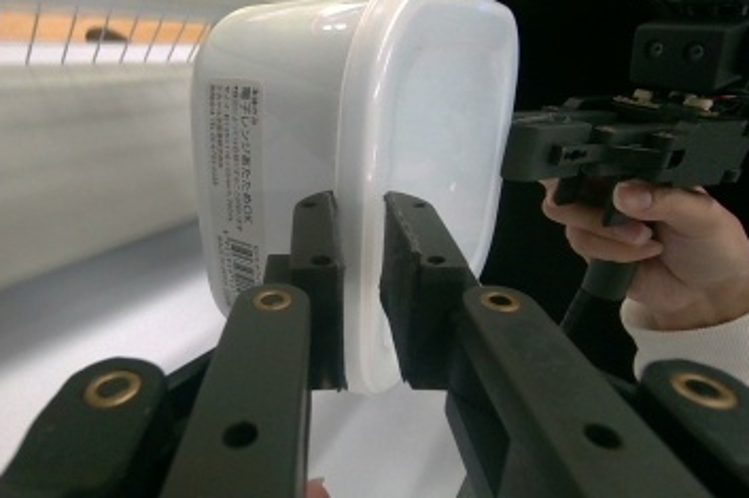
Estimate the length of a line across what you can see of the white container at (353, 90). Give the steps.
Real size ≈ 12.6 cm
Opposite edges: (200, 190), (497, 190)
Size in pixels = 497 - 200 = 297 px
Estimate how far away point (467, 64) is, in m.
0.170
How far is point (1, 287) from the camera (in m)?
0.255
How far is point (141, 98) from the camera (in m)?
0.385
